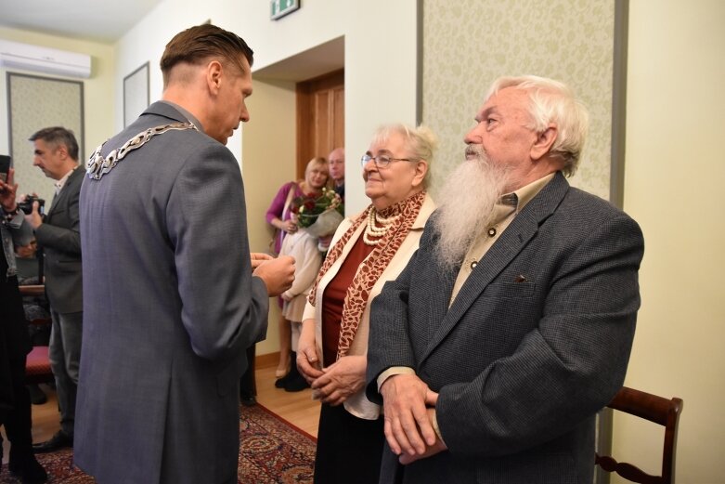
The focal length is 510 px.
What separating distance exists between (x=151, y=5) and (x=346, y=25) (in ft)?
11.1

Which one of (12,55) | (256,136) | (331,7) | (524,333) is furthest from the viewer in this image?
(12,55)

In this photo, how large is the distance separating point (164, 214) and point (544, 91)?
911mm

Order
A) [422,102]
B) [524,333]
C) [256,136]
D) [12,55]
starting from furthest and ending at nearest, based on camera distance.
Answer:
[12,55]
[256,136]
[422,102]
[524,333]

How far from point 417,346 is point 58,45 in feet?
22.9

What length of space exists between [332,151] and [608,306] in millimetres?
3050

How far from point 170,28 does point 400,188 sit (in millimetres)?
4269

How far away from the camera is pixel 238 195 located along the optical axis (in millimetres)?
1144

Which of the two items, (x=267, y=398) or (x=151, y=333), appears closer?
(x=151, y=333)

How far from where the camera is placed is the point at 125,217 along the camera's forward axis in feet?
3.64

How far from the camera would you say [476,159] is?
50.9 inches

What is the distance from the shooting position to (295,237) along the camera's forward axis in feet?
12.3

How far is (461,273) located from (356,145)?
1978 mm

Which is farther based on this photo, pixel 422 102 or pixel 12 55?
pixel 12 55

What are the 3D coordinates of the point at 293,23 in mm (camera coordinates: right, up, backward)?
(-470, 1494, -3523)

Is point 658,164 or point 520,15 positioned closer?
point 658,164

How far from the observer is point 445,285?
46.8 inches

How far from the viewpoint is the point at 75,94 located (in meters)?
6.48

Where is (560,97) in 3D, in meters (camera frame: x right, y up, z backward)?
(0.46, 0.34, -1.21)

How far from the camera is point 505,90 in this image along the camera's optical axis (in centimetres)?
127

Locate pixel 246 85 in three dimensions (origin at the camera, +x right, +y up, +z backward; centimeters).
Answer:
(-31, 42, -139)

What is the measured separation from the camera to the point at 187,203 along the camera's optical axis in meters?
1.07

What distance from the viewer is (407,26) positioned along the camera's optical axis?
8.76 ft
